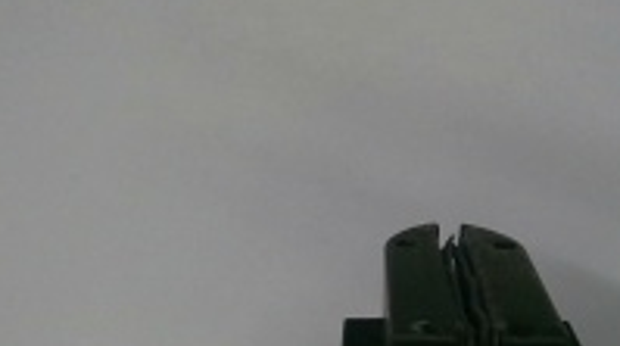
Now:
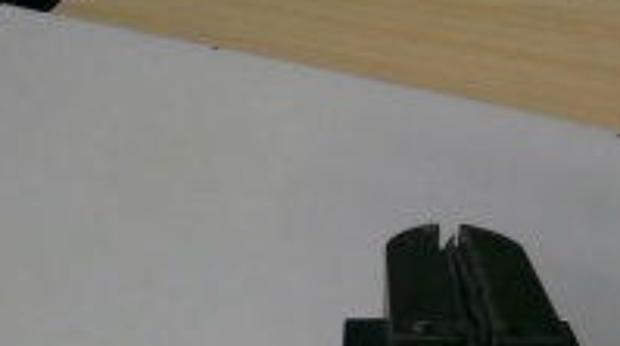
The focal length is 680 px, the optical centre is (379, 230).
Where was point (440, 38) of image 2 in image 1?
out of view
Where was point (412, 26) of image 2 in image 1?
out of view
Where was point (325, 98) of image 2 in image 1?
out of view
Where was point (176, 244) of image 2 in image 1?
[308, 160]
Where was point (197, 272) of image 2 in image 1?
[356, 204]
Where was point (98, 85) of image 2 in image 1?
out of view
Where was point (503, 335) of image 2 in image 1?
on the gripper
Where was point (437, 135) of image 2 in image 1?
out of view
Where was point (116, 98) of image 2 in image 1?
out of view
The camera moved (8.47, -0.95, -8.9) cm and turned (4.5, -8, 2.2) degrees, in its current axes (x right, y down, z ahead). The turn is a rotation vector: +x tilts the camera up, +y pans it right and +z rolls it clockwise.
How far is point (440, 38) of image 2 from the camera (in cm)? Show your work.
Same point in image 1: out of view, so can't triangulate
Depth ≈ 31.9 cm
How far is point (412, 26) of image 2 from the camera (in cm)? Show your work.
Same point in image 1: out of view, so can't triangulate
Depth ≈ 33.0 cm
